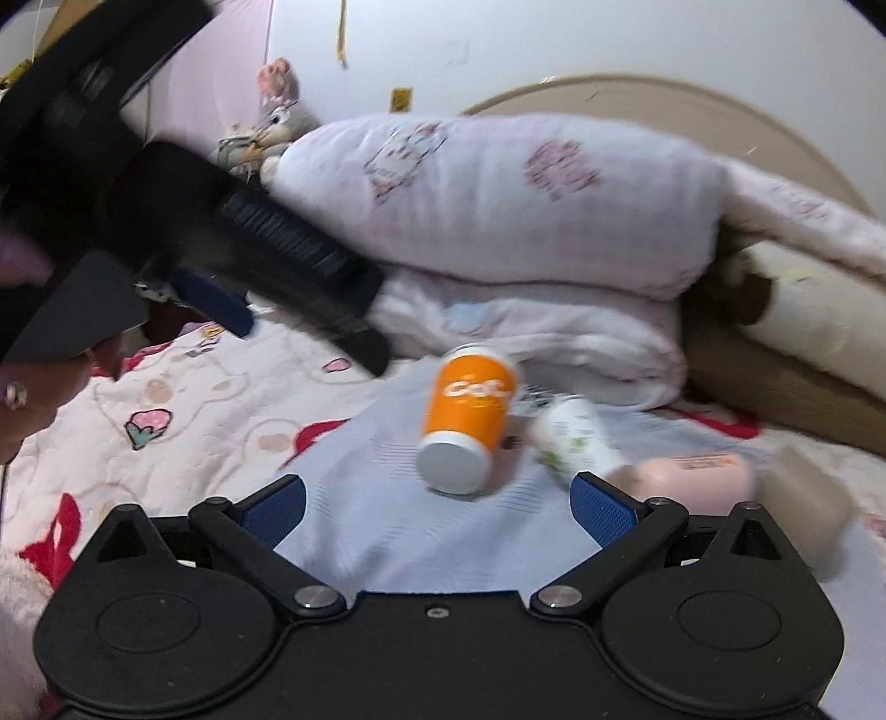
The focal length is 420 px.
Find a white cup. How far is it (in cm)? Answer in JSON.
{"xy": [579, 441], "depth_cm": 31.8}
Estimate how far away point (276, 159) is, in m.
1.042
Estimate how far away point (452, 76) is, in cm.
94.2
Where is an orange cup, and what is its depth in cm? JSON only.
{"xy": [471, 416], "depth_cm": 33.5}
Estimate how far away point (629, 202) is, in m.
0.370
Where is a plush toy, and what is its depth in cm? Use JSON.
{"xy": [277, 111], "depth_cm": 104.5}
